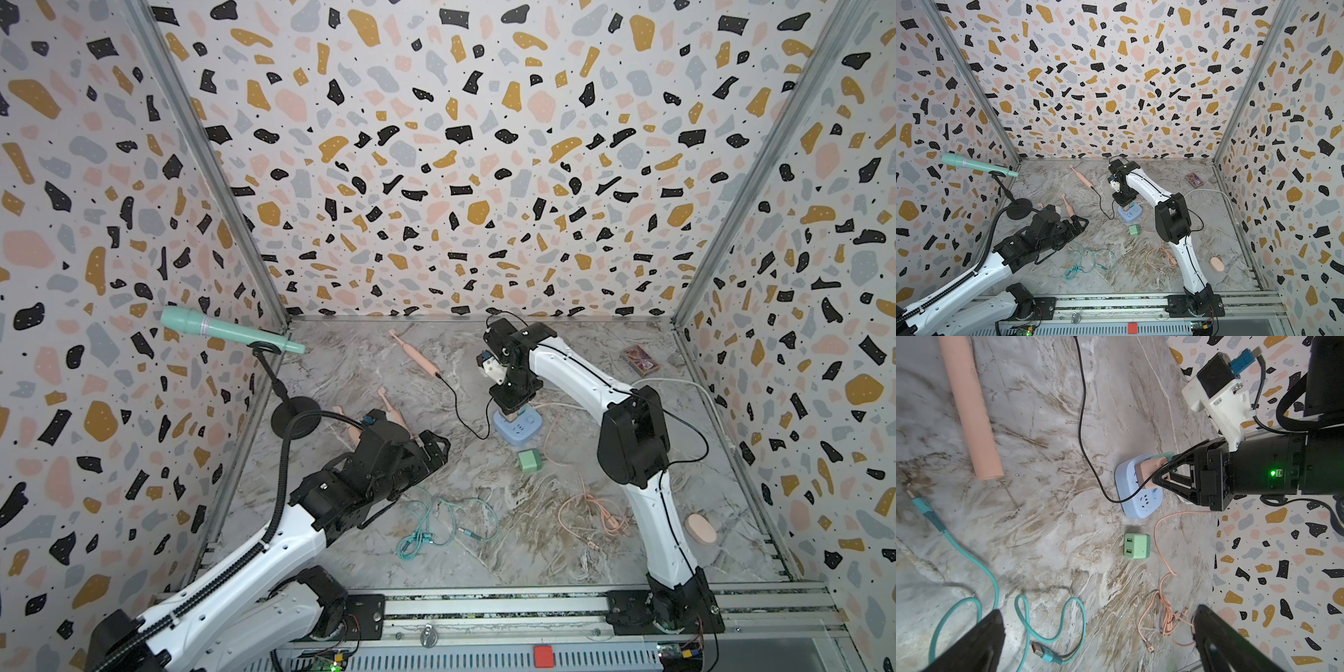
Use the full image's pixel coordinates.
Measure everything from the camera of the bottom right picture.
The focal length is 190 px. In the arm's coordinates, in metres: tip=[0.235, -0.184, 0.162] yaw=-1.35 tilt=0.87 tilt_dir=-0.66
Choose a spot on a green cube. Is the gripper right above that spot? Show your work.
Green cube: pixel (1136, 546)
Where the gripper would land: (1002, 564)
Error right in the picture: about 0.204 m
Error up in the picture: about 0.000 m
Picture right, in the arm's axes = (cos(yaw), sin(yaw)) = (cos(-1.35), sin(-1.35)) = (0.219, -0.976)
Picture up, in the arm's axes = (-sin(yaw), cos(yaw)) = (0.976, 0.219)
Move = error right * picture right + error up * picture up = 0.204 * (0.219, -0.976) + 0.000 * (0.976, 0.219) = (0.045, -0.199) m
Target = tip + move = (0.235, -0.184) + (0.045, -0.199) = (0.280, -0.383) m
Distance to move = sqrt(0.045^2 + (-0.199)^2) = 0.204 m
Lined up (within 0.02 m)? 0.204 >= 0.02, so no
